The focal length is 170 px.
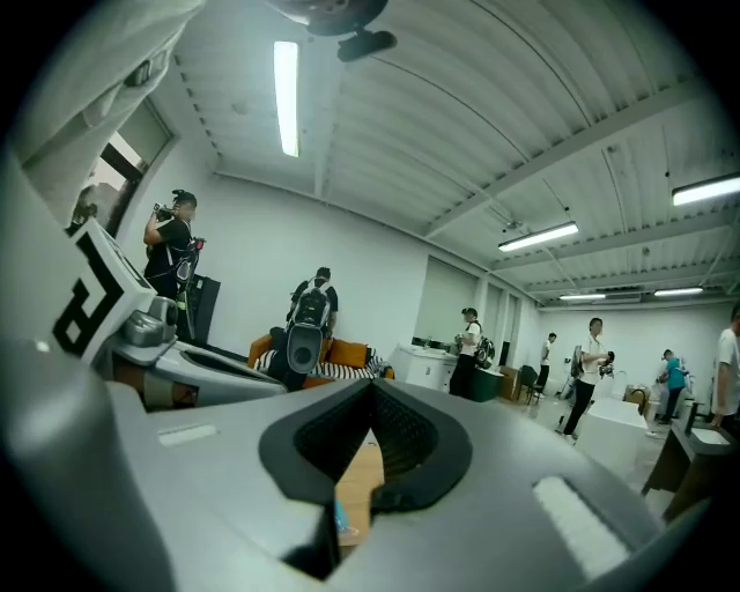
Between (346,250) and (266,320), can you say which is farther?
(346,250)

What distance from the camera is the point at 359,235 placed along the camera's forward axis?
270.3 centimetres

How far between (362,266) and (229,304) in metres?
2.051

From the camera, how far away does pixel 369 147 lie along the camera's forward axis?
1557 millimetres

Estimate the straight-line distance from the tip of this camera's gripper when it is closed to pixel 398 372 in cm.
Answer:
269.2

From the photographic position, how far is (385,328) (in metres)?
2.722

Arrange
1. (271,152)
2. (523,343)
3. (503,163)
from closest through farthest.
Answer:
(503,163) → (271,152) → (523,343)

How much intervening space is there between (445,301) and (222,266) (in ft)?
12.608

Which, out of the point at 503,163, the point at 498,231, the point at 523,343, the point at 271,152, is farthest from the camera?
the point at 523,343

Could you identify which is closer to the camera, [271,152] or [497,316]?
[271,152]

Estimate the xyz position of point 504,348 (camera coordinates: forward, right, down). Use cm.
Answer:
(378.9, 339.3, 147.7)

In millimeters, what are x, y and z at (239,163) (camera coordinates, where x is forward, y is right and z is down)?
(1876, -2019, -1934)

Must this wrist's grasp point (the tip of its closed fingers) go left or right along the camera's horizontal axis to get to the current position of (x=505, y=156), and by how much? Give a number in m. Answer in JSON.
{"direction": "right", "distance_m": 1.263}

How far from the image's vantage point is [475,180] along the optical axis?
1605 millimetres

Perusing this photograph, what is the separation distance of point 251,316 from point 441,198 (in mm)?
3052

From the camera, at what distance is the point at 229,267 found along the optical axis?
81.59 inches

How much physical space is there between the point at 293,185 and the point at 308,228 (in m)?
0.711

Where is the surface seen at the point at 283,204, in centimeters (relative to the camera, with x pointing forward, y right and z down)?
(236.6, -140.0, -136.6)

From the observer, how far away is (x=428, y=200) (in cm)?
219.0

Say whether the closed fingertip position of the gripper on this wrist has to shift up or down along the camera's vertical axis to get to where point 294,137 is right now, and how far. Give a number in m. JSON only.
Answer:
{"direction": "up", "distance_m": 1.412}

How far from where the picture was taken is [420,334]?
3.055 m

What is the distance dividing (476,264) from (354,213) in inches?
99.77

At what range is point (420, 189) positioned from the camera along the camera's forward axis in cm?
201.8

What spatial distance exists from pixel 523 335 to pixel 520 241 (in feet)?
11.021

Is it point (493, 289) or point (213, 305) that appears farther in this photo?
point (493, 289)

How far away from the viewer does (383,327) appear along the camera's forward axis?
271.2cm

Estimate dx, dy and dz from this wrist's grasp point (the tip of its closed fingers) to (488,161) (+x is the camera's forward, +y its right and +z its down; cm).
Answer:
(119.6, 114.5, -135.3)
